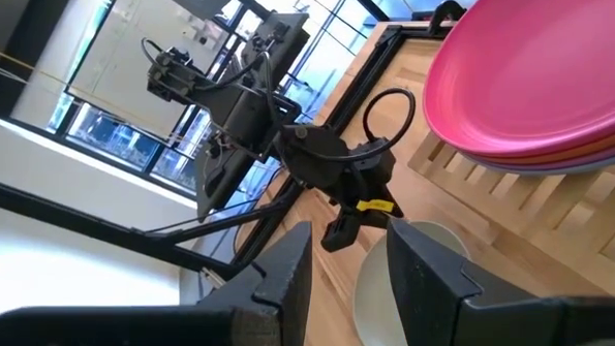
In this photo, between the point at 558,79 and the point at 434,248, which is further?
the point at 558,79

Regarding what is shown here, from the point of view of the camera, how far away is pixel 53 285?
2.840 m

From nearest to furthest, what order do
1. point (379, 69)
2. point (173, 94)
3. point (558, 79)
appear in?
point (558, 79)
point (173, 94)
point (379, 69)

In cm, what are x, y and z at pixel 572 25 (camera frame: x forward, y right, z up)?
(22.8, 18.5, 10.3)

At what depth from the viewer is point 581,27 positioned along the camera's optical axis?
22.2 centimetres

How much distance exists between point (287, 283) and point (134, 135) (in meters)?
3.825

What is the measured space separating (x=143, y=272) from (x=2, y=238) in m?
1.206

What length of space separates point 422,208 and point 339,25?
293.2 centimetres

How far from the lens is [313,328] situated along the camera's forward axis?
1.929ft

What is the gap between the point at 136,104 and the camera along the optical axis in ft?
10.346

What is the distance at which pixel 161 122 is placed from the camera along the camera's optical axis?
10.766 feet

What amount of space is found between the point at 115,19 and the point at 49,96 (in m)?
0.990

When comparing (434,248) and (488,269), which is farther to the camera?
(488,269)

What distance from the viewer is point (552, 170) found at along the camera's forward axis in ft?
0.617

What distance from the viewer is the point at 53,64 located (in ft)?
9.773

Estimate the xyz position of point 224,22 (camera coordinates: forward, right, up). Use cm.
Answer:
(305.9, -74.7, 136.7)

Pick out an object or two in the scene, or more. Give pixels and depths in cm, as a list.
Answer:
- magenta plate [540, 74]: 23.0 cm

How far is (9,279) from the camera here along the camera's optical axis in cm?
267.1
